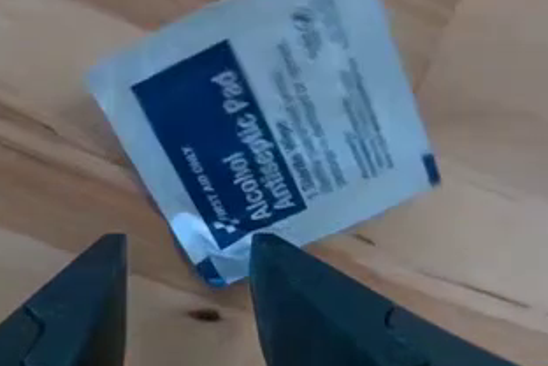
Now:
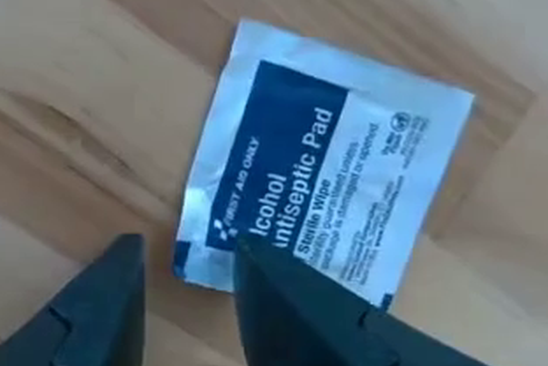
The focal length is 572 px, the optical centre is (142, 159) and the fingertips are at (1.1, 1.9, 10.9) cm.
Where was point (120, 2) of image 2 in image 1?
out of view
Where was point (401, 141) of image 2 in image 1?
[321, 33]
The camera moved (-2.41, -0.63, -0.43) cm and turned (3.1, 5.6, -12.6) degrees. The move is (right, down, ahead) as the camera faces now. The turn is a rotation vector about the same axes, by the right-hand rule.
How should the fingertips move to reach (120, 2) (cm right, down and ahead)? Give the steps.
Same point in image 1: out of view, so can't triangulate
Estimated depth ~ 10.7 cm
Right of the camera = (x - centre x) * depth / focal length = (120 - 142) * 10.7 / 572 = -0.4 cm
Down from the camera = (y - centre y) * depth / focal length = (2 - 159) * 10.7 / 572 = -2.9 cm
From the fingertips = (right, down, depth) - fingertips = (-0.4, -2.9, 10.7) - (1.1, 1.9, 10.9) = (-1.5, -4.8, -0.2) cm
Would the fingertips close on that exact spot? no
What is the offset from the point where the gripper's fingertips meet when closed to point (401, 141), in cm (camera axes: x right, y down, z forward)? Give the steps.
Same point in image 1: (321, 33)
Lens distortion: small
With the camera's turn undone = (321, 33) rotated by (-3.1, -5.6, 12.6) degrees = (279, 102)
Parallax in x = 279 - 401 = -122 px
Pixels from centre = 279 - 142 = 137 px
Depth = (focal length * move right - pixels from centre * move ahead) / parallax = (572 * (-2.41) - 137 * (-0.43)) / (-122) = (-1378.52 - (-58.91)) / (-122) = -1319.61 / (-122) = 10.8 cm
Right of the camera = (x - centre x) * depth / focal length = (401 - 142) * 10.8 / 572 = 4.9 cm
Down from the camera = (y - centre y) * depth / focal length = (141 - 159) * 10.8 / 572 = -0.3 cm
From the fingertips = (right, down, depth) - fingertips = (4.9, -0.3, 10.8) - (1.1, 1.9, 10.9) = (3.8, -2.2, -0.1) cm
Would the fingertips close on that exact spot? no
